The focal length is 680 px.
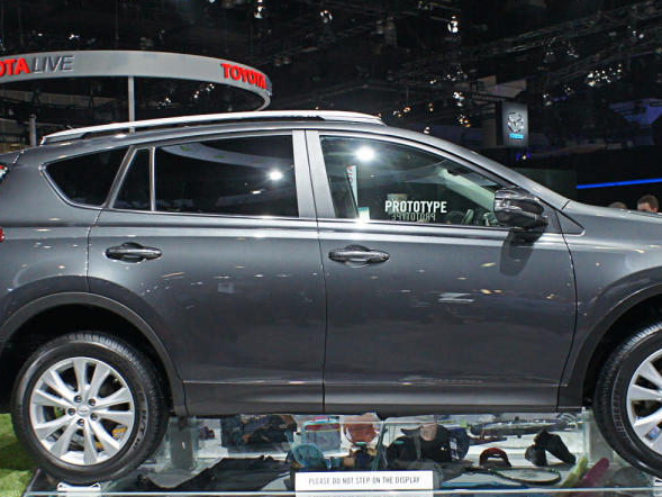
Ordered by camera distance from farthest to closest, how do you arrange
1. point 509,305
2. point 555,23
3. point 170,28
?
point 170,28, point 555,23, point 509,305

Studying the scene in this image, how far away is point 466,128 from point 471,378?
22289 mm

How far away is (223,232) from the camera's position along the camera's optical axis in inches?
120

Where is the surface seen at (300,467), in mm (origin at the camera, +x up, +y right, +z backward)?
(-1040, -140, -3334)

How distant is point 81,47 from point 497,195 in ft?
48.3

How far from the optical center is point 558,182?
1840cm

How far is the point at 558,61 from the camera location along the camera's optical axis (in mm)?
17043

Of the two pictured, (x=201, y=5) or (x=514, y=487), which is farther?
(x=201, y=5)

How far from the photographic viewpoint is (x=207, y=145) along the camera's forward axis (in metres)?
3.20

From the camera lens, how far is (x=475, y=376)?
9.50ft

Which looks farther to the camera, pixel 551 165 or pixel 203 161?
pixel 551 165

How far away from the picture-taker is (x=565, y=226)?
2921 millimetres

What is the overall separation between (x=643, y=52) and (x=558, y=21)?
7.43 ft

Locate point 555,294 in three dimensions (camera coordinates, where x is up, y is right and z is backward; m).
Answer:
(-0.19, 0.95, -2.84)

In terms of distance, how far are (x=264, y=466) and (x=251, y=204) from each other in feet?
4.25

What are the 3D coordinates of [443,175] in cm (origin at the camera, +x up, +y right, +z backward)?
(34, 52, -315)

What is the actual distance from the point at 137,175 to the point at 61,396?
1020 mm

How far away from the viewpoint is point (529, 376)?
2881 mm

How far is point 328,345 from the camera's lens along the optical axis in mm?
2941

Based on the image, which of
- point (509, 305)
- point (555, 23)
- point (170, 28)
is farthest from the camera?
point (170, 28)

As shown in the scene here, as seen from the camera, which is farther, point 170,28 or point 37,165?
point 170,28

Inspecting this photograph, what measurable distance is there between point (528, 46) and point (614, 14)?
92.8 inches

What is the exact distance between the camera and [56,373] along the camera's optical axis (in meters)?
3.11
